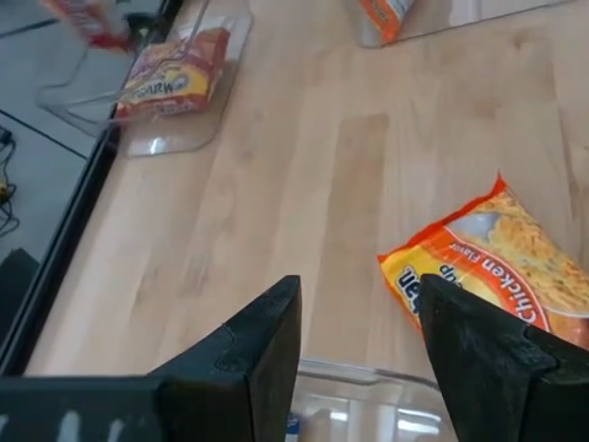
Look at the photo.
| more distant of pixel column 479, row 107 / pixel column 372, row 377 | pixel column 479, row 107 |
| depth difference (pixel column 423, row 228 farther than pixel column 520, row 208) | 0.05 metres |
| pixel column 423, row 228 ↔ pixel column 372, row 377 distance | 0.12 metres |
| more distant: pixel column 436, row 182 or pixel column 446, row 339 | pixel column 436, row 182 |
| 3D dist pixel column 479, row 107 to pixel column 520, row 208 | 0.12 metres |
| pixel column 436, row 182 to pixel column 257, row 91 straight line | 0.24 metres |
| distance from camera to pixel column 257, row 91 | 0.46 metres |
